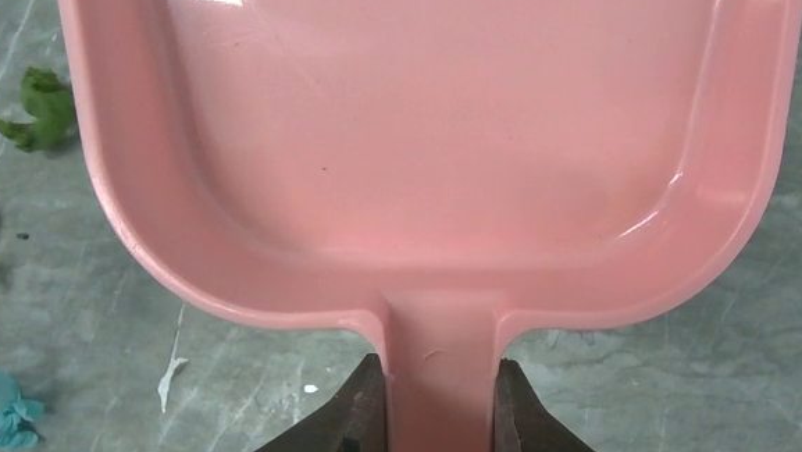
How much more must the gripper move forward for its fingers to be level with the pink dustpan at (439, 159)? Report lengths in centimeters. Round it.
About 4 cm along the axis.

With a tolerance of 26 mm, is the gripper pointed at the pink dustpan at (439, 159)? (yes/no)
No.

